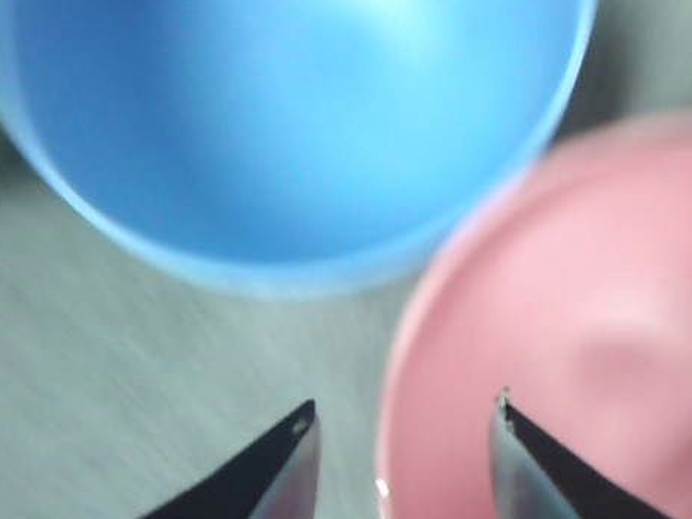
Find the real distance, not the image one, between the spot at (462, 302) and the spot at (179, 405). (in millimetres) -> 113 mm
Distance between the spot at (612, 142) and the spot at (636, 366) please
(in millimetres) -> 93 mm
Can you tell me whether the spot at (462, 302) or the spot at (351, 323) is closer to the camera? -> The spot at (462, 302)
